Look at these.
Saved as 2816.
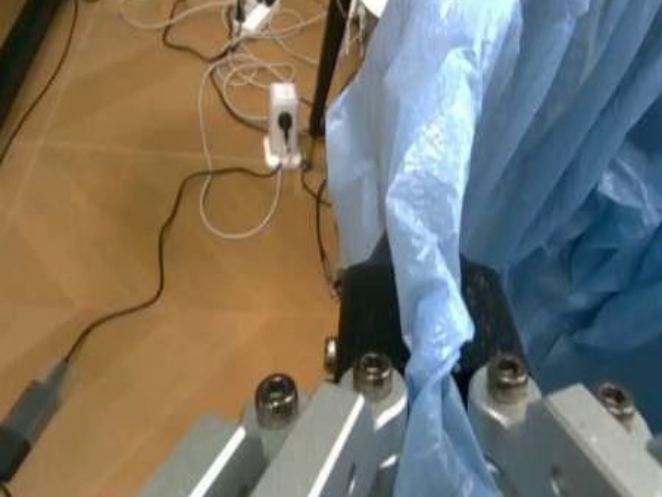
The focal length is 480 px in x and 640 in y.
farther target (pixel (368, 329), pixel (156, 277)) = pixel (156, 277)
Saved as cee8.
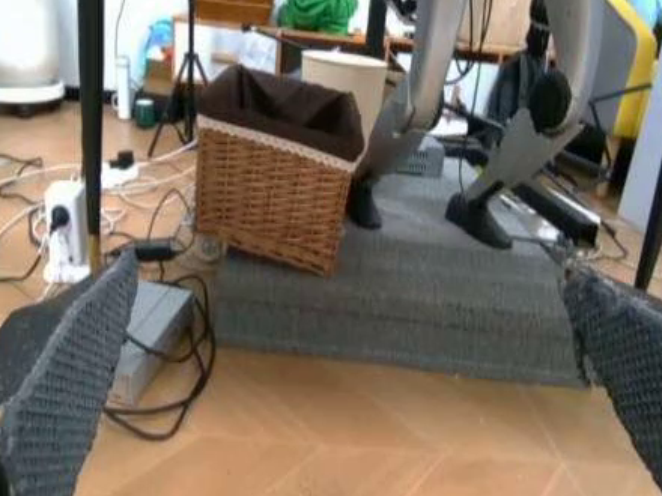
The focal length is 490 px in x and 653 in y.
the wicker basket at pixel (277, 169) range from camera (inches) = 35.5
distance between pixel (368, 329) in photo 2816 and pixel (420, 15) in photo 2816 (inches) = 2.1
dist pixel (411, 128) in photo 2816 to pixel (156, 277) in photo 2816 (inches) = 41.9
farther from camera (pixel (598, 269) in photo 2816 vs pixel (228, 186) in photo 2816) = pixel (228, 186) in photo 2816
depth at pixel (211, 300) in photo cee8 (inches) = 41.6
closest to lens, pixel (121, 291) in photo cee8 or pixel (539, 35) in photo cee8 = pixel (121, 291) in photo cee8
